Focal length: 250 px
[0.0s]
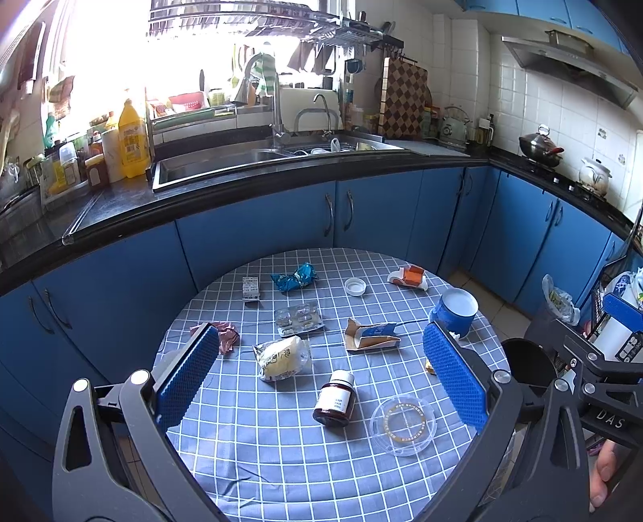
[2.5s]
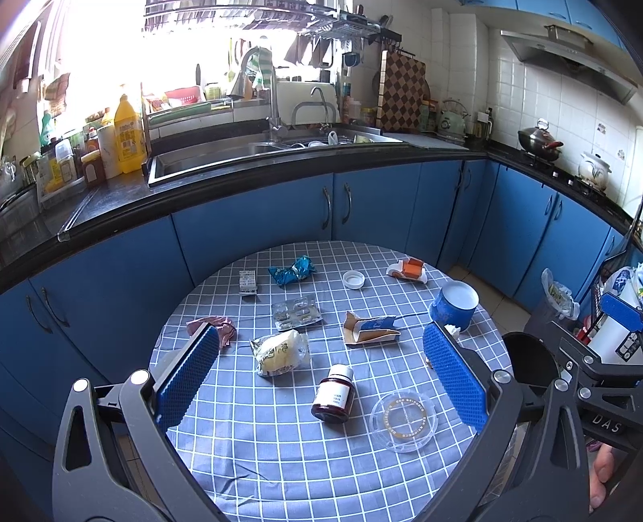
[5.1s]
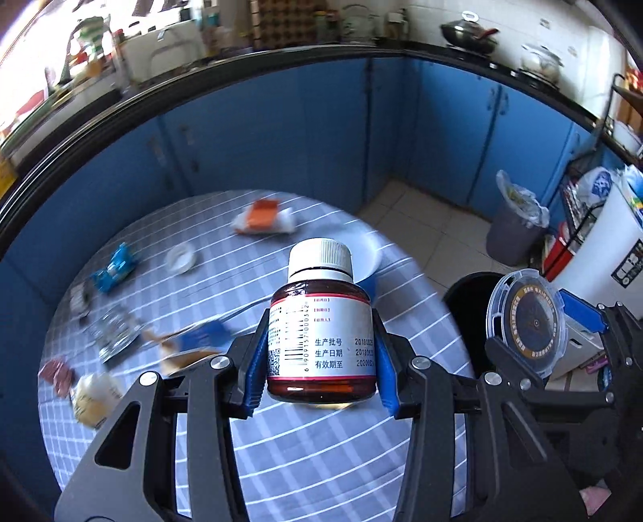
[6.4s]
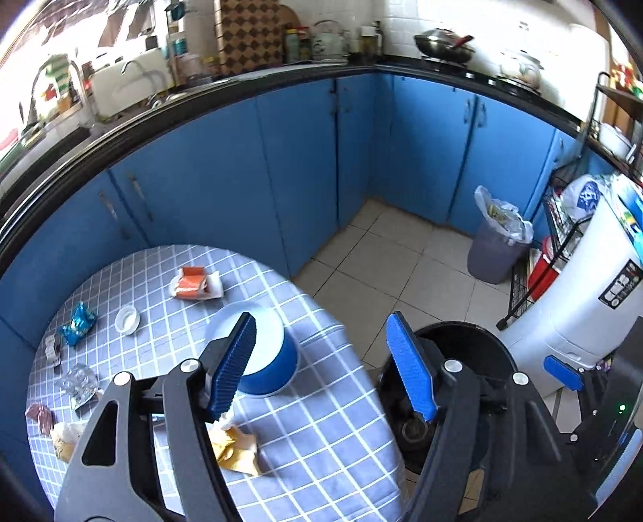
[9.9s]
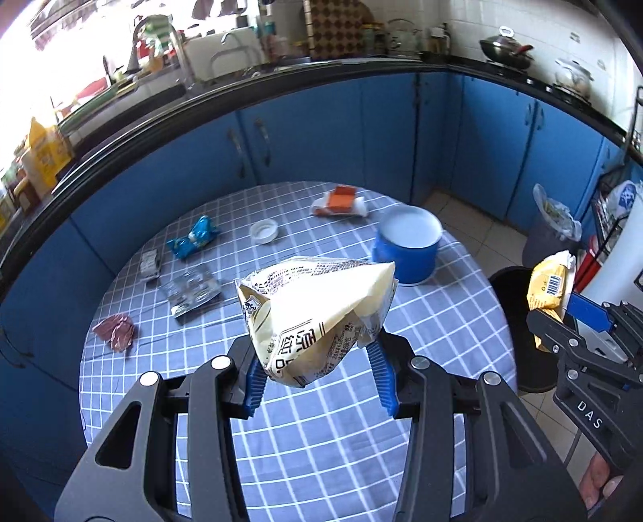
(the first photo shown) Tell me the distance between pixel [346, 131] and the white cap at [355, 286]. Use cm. 82.2 cm
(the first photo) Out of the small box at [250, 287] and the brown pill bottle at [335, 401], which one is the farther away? the small box
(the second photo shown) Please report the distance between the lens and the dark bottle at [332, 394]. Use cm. 24.1 cm
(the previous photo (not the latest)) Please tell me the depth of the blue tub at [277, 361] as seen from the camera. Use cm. 17.9 cm
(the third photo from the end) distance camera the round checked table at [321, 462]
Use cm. 14.2 cm
